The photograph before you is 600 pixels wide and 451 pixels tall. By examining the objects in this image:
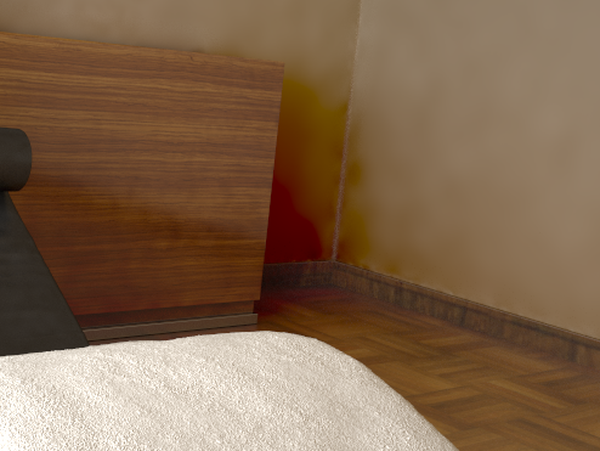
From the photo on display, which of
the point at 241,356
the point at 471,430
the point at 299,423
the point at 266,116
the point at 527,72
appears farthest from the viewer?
the point at 527,72

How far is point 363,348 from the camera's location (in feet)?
11.8

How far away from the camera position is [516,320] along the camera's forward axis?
154 inches

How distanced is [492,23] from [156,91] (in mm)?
1378

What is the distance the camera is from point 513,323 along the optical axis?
392 cm

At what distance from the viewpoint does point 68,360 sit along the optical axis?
4.32 feet

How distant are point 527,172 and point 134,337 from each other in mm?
1500

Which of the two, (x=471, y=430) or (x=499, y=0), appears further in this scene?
(x=499, y=0)

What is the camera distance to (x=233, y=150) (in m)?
3.51

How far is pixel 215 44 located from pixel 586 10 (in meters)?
1.32

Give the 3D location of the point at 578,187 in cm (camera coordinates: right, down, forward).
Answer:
(94, -13, 371)

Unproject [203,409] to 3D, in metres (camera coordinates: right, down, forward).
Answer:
(-0.11, 0.21, 1.26)

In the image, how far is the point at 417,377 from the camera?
10.9ft

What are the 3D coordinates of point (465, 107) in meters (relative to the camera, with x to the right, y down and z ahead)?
(0.62, -0.44, 4.04)

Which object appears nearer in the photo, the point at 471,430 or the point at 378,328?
the point at 471,430

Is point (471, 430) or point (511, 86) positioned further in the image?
point (511, 86)

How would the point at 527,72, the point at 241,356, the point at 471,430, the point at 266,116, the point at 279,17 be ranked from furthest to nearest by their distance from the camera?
the point at 279,17 > the point at 527,72 > the point at 266,116 > the point at 471,430 > the point at 241,356

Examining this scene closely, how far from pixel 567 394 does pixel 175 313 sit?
123 cm

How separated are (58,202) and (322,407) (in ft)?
6.27

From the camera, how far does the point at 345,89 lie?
4437 millimetres

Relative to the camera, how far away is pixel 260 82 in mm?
3536

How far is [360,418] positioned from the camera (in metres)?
1.37

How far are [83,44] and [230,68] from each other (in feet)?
1.84
